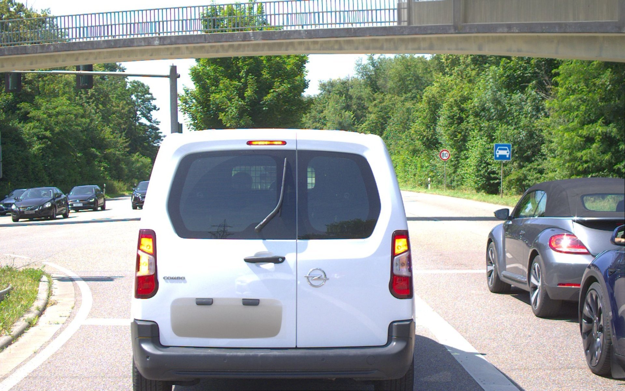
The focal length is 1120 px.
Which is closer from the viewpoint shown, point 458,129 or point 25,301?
point 25,301

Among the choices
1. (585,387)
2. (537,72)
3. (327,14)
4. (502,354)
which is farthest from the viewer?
(537,72)

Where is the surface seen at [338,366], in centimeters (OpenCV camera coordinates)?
(17, 103, 658)

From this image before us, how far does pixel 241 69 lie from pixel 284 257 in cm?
4287

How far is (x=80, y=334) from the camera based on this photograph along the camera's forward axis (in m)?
10.7

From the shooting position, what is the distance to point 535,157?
187 feet

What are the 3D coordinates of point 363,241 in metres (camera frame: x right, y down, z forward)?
(0.32, 0.30, 6.61)

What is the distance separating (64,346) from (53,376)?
150cm

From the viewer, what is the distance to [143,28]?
38.8 metres

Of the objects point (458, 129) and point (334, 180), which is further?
point (458, 129)

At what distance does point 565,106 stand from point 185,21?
1823 cm

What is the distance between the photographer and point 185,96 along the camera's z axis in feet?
137

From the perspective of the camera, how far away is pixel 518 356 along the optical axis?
31.2 feet

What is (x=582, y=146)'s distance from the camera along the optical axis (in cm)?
4719

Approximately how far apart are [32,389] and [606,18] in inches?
1445

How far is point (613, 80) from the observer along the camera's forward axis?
44890 mm

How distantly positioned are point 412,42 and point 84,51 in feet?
39.4

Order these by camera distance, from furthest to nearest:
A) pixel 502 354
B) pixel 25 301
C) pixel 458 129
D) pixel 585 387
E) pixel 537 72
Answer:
1. pixel 458 129
2. pixel 537 72
3. pixel 25 301
4. pixel 502 354
5. pixel 585 387

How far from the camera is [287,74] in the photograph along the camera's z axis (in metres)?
48.8

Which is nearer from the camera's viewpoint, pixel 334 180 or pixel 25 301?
pixel 334 180

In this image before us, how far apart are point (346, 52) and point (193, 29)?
5346 millimetres

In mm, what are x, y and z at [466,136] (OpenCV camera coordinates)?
(9927, -3452, 70892)

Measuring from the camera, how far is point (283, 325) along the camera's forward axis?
21.8 ft
